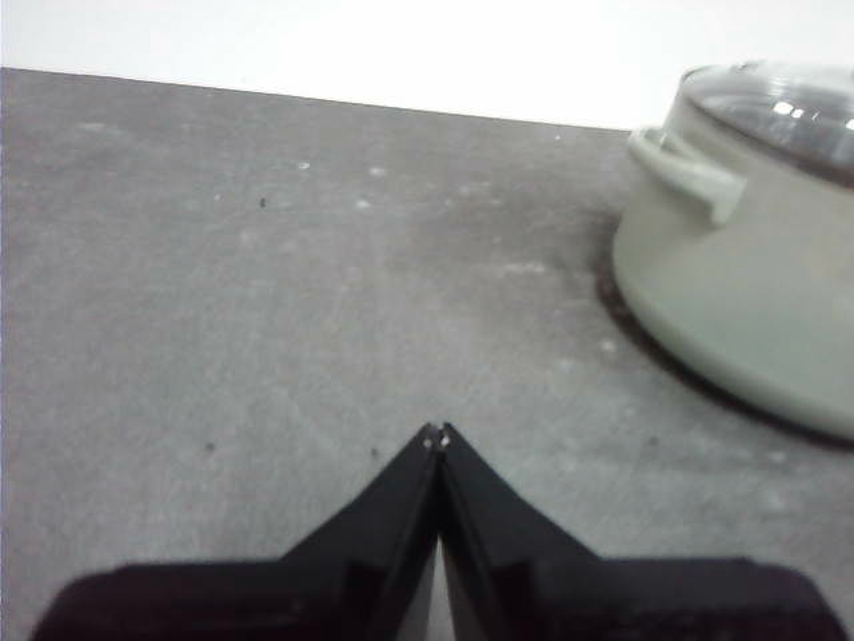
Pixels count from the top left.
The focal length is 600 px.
In the wrist camera, up or down from the end effector centerline, how far is the pot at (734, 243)?
Answer: The up/down offset of the pot from the tool axis, in the gripper's own frame, is 2 mm up.
Is the pot to the gripper's left or to its right?
Answer: To line up with the pot, the gripper must shift right.
How much does the wrist need to advance for the fingertips to be even with the pot?
Answer: Only counting the approach direction, the pot is forward of the fingertip plane by 182 mm.
